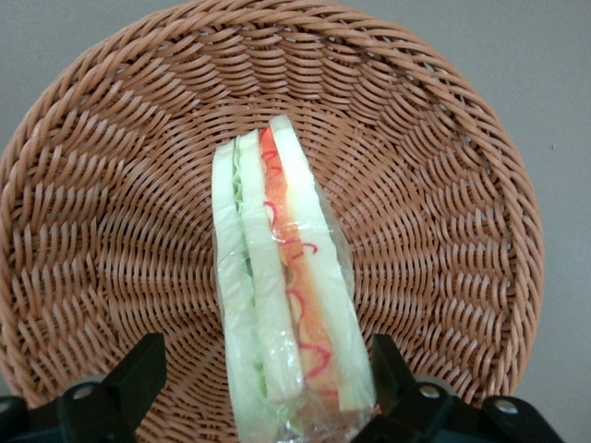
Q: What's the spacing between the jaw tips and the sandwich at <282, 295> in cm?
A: 4.3 cm.
